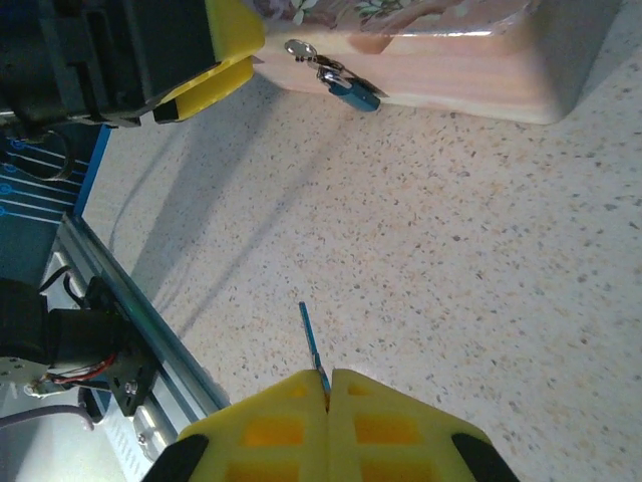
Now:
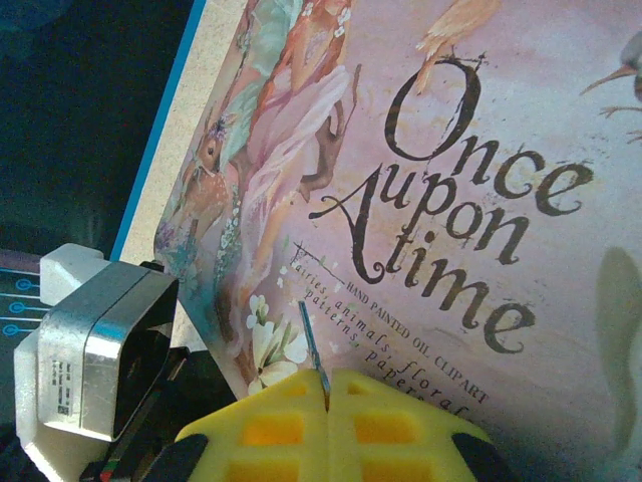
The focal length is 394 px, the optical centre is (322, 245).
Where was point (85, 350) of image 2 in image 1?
out of view
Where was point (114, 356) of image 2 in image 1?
out of view
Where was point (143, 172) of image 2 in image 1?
hidden
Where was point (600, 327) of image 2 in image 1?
out of view
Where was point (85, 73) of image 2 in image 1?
out of view
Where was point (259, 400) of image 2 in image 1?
on the gripper
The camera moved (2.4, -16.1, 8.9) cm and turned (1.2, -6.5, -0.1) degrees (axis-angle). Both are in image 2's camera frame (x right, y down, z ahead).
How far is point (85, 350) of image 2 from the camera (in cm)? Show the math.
In image 1: out of view, so can't triangulate
Depth by eye ≈ 11.1 cm
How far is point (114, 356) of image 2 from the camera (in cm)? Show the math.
In image 1: out of view, so can't triangulate
Depth by eye ≈ 11.1 cm
